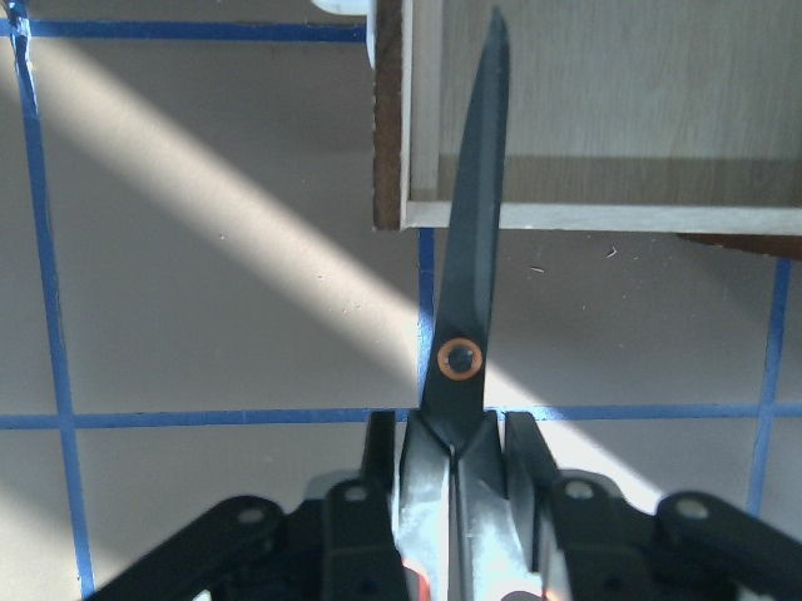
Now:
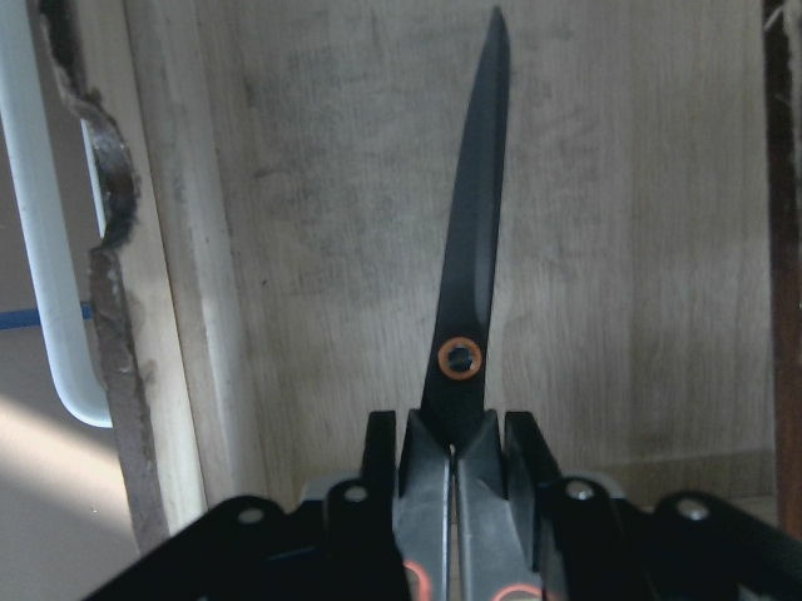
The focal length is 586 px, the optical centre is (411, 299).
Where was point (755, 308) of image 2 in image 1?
out of view
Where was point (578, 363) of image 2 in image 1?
[768, 42]
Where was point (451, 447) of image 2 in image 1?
moved
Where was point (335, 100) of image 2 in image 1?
out of view
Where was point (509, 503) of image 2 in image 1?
moved
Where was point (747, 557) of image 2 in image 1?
on the gripper
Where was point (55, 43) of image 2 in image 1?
out of view
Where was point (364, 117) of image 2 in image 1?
out of view
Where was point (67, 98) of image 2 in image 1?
out of view
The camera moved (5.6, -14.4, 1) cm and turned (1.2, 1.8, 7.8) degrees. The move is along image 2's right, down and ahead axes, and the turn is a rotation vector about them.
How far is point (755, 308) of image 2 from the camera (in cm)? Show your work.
Match in image 1: out of view, so can't triangulate
Depth by eye ≈ 22.8 cm
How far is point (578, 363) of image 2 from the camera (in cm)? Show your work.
Match in image 1: (768, 42)
Lens distortion: small
With the camera's turn undone = (768, 42) rotated by (-1.2, -1.8, -7.8) degrees = (704, 17)
Parallax in y = 17 - 363 = -346 px
Pixels from centre = 17 - 299 = -282 px
Depth = (focal length · move down - pixels from centre · move ahead) / parallax = (586 · (-14.4) - (-282) · 1) / (-346) = (-8438.4 - (-282)) / (-346) = -8156.4 / (-346) = 23.6 cm
